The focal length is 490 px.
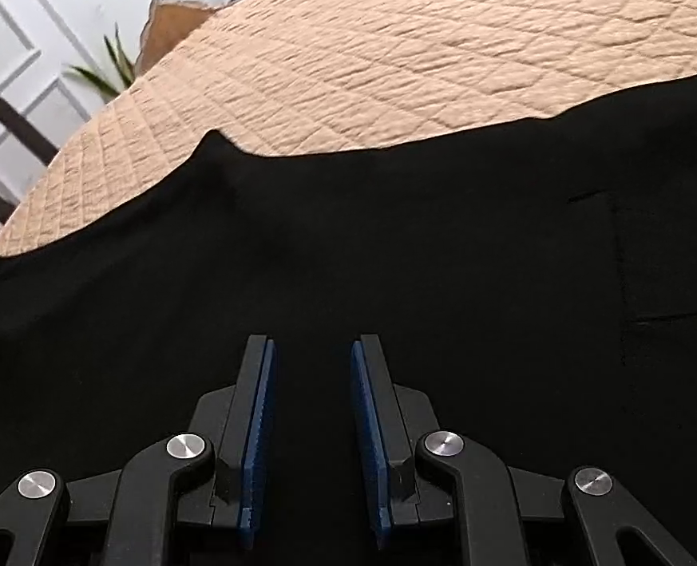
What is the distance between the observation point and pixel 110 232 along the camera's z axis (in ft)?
0.911

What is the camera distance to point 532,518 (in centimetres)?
7.1

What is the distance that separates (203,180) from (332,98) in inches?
3.67

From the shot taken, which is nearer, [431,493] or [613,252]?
[431,493]

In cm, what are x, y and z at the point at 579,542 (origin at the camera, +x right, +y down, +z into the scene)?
(3.6, 4.1, 6.3)

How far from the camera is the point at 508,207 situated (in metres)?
0.157

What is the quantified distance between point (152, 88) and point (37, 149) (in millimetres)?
412

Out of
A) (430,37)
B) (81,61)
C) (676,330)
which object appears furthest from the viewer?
(81,61)

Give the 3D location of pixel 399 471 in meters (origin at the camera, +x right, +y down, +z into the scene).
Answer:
(0.009, 0.032, 0.080)

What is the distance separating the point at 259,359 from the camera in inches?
4.43

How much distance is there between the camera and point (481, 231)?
0.515 ft

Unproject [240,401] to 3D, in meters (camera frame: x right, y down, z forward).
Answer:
(-0.022, 0.025, 0.098)

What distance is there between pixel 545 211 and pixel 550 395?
62mm

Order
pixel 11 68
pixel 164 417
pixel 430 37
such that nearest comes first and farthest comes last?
pixel 164 417 < pixel 430 37 < pixel 11 68

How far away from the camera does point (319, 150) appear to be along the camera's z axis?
0.249 meters

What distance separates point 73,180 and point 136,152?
0.350 feet

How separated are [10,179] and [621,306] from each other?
170.3 centimetres

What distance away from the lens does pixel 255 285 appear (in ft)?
0.623

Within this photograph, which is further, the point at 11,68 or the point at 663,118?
the point at 11,68

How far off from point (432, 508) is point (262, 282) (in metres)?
0.129

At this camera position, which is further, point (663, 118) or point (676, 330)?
point (663, 118)

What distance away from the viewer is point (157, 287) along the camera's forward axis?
0.718 ft

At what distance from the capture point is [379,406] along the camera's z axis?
96 millimetres
